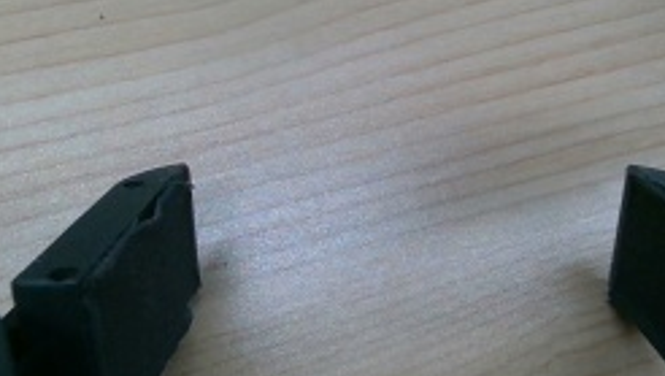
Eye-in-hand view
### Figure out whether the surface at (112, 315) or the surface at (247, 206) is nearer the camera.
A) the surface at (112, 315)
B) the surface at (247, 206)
A

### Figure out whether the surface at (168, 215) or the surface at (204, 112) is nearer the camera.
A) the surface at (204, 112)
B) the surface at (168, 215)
B

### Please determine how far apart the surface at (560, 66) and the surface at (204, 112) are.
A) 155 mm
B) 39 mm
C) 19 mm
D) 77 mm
D

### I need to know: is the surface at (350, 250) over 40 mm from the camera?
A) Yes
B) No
A

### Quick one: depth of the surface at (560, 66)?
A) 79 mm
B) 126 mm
B

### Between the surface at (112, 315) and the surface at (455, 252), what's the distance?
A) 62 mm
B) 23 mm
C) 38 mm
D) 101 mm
A

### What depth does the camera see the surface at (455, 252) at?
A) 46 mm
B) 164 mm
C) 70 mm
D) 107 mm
D

